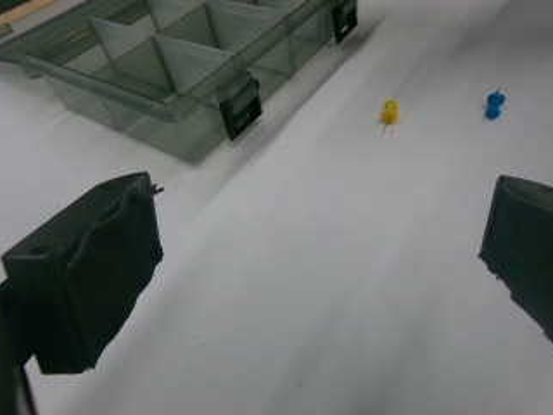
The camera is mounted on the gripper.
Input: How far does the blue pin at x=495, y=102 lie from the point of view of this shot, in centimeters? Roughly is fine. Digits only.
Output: 20
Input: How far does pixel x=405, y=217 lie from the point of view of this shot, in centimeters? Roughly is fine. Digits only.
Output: 17
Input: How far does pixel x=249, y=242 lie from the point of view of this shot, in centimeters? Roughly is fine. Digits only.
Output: 17
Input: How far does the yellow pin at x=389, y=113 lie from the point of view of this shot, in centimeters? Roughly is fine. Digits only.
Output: 21
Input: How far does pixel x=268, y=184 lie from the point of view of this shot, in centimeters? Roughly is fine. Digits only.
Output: 19
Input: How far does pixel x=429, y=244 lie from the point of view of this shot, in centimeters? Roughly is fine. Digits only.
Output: 16
